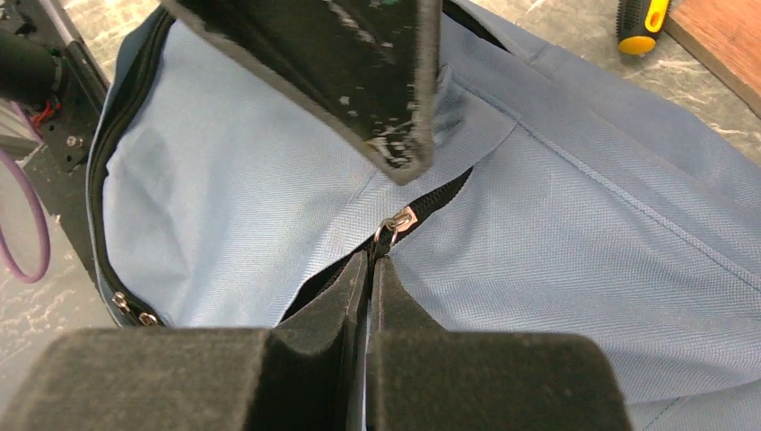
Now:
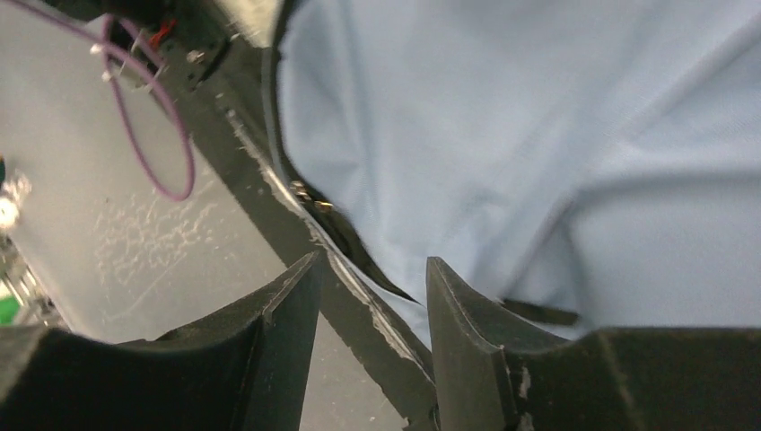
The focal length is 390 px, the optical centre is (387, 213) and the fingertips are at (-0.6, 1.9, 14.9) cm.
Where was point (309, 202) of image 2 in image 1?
[130, 314]
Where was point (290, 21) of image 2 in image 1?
[121, 141]
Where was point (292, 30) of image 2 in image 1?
[118, 150]
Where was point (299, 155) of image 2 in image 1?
[121, 266]
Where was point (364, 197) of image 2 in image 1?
[191, 309]
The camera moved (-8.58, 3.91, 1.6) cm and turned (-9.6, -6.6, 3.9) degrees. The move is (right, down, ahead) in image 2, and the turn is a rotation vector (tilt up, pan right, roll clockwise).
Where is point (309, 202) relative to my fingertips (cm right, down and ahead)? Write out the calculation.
Same point in image 1: (130, 314)
Lens distortion: small
With the camera's turn undone = (130, 314) rotated by (9.6, 6.6, -3.9) degrees = (201, 257)
Parallax in x = 201 - 309 = -108 px
Pixels from centre = 201 - 387 = -186 px
Depth = (focal length * move right - pixels from centre * move ahead) / parallax = (390 * (-8.58) - (-186) * 1.6) / (-108) = (-3346.2 - (-297.6)) / (-108) = -3048.6 / (-108) = 28.2 cm
Right of the camera = (x - centre x) * depth / focal length = (309 - 387) * 28.2 / 390 = -5.6 cm
Down from the camera = (y - centre y) * depth / focal length = (202 - 213) * 28.2 / 390 = -0.8 cm
From the fingertips = (right, down, depth) - fingertips = (-5.6, -0.8, 28.2) - (-0.6, 1.9, 14.9) = (-5.0, -2.7, 13.3) cm
Between the fingers? no
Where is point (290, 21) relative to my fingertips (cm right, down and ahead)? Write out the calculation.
Same point in image 1: (121, 141)
Lens distortion: small
With the camera's turn undone = (121, 141) rotated by (9.6, 6.6, -3.9) degrees = (167, 95)
Parallax in x = 167 - 290 = -123 px
Pixels from centre = 167 - 387 = -220 px
Depth = (focal length * move right - pixels from centre * move ahead) / parallax = (390 * (-8.58) - (-220) * 1.6) / (-123) = (-3346.2 - (-352)) / (-123) = -2994.2 / (-123) = 24.3 cm
Right of the camera = (x - centre x) * depth / focal length = (290 - 387) * 24.3 / 390 = -6.0 cm
Down from the camera = (y - centre y) * depth / focal length = (21 - 213) * 24.3 / 390 = -12.0 cm
From the fingertips = (right, down, depth) - fingertips = (-6.0, -12.0, 24.3) - (-0.6, 1.9, 14.9) = (-5.4, -13.9, 9.4) cm
Between the fingers? no
